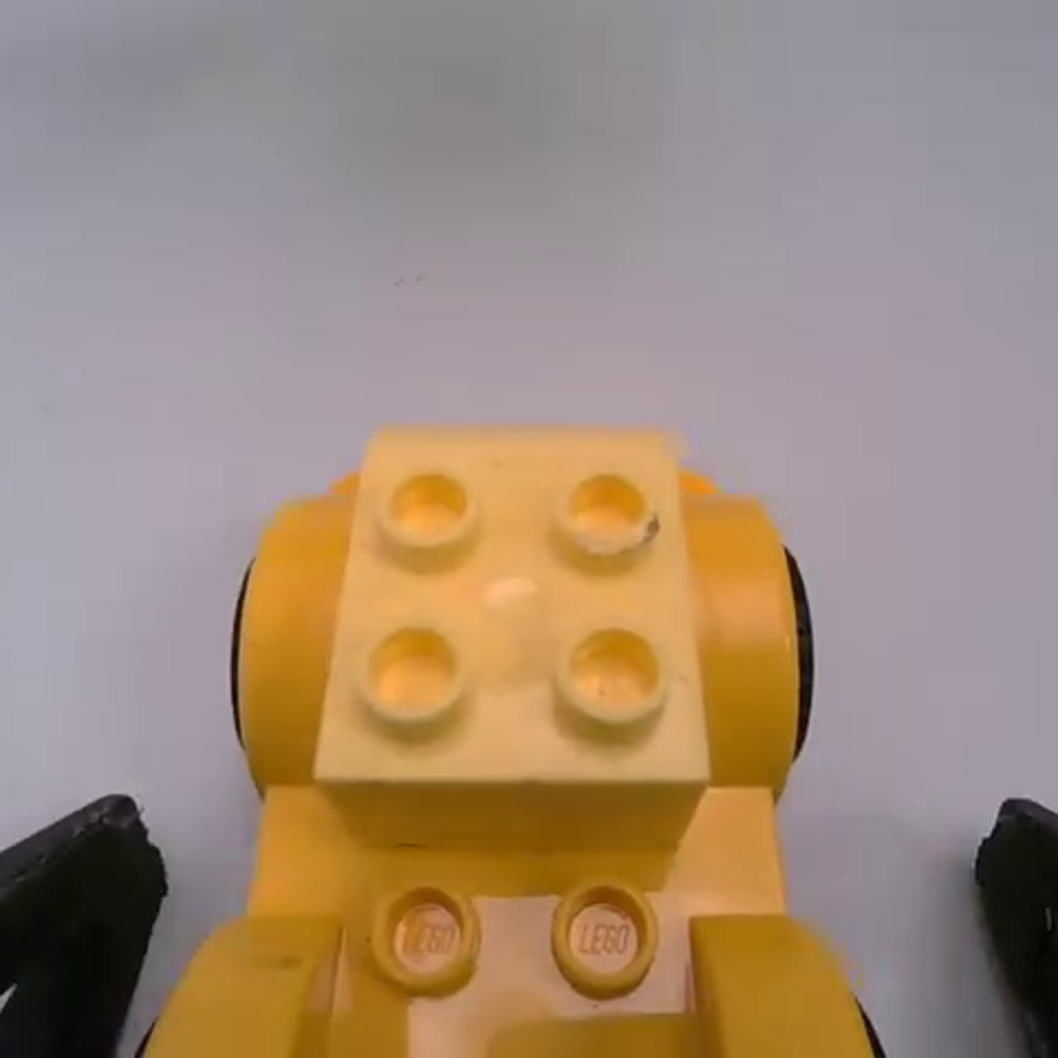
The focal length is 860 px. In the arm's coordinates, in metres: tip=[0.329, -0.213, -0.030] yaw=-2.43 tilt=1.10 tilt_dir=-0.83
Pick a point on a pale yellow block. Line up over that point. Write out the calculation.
Pale yellow block: at (488, 563)
Going straight down, the gripper lands at: (563, 849)
Error right in the picture ≈ -0.005 m
Error up in the picture ≈ 0.016 m
Picture right, in the arm's axes = (cos(yaw), sin(yaw)) = (cos(-2.43), sin(-2.43)) = (-0.757, -0.653)
Picture up, in the arm's axes = (-sin(yaw), cos(yaw)) = (0.653, -0.757)
Move = error right * picture right + error up * picture up = -0.005 * (-0.757, -0.653) + 0.016 * (0.653, -0.757) = (0.014, -0.009) m
Goal = tip + move = (0.329, -0.213) + (0.014, -0.009) = (0.343, -0.222) m
Distance to move = sqrt(0.014^2 + (-0.009)^2) = 0.017 m
Lined up to begin with (within 0.02 m)? 0.017 < 0.02, so yes
